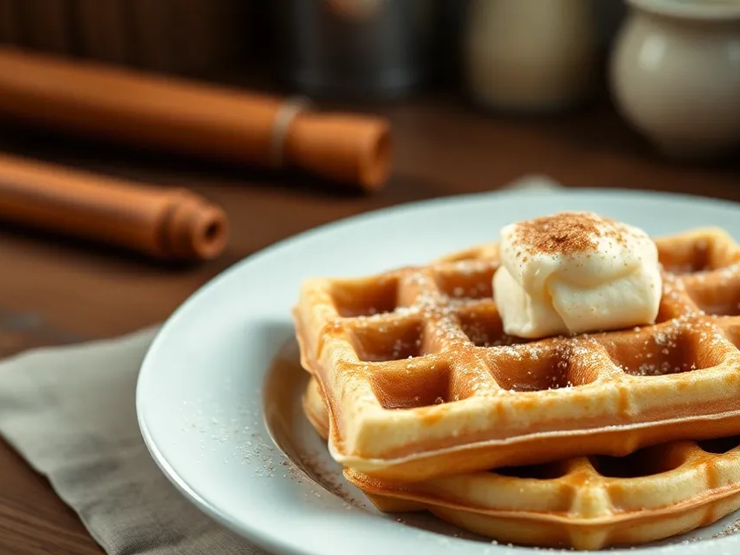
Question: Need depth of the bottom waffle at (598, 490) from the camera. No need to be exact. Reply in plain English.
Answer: The distance between the lens and the bottom waffle at (598, 490) is 47 centimeters.

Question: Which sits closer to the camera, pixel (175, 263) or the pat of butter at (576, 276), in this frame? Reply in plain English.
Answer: Of pixel (175, 263) and the pat of butter at (576, 276), nearest the camera position is the pat of butter at (576, 276).

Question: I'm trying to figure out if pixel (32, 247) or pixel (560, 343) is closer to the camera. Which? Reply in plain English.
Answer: From the camera's viewpoint, the closer of pixel (32, 247) and pixel (560, 343) is pixel (560, 343).

